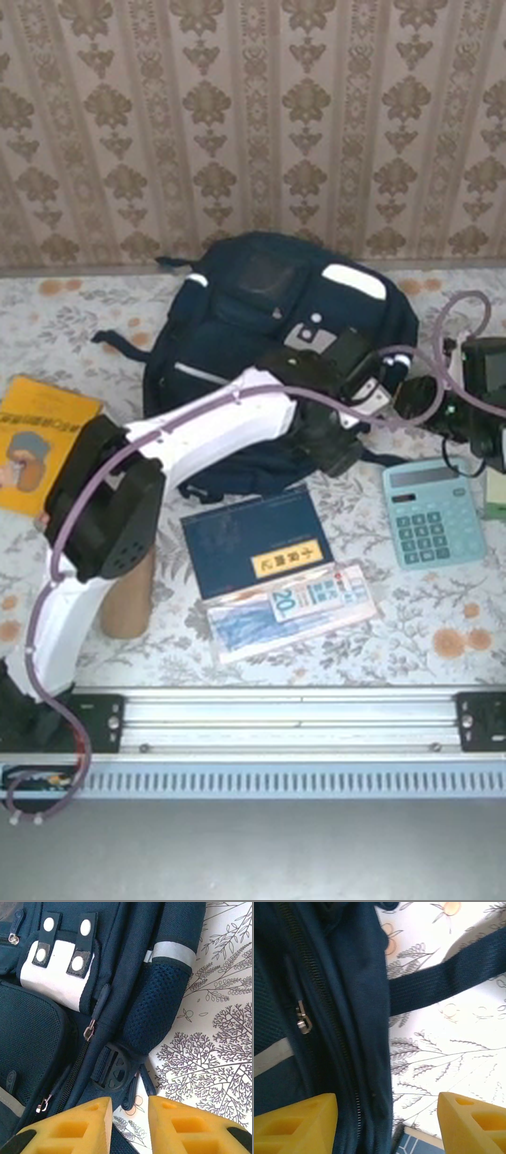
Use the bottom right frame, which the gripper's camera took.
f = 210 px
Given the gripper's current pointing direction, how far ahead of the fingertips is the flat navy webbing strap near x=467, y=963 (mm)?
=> 68 millimeters.
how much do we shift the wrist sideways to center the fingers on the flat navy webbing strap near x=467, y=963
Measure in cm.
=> 5.2 centimeters to the right.
